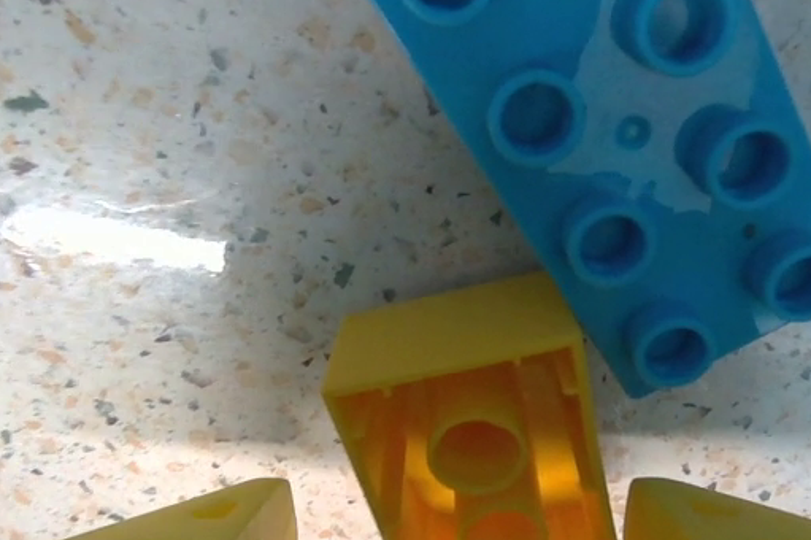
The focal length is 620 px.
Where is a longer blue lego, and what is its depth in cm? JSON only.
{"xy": [580, 26], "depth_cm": 6.1}
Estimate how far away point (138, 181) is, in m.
0.087
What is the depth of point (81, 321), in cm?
9.6
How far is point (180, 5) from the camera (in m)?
0.077
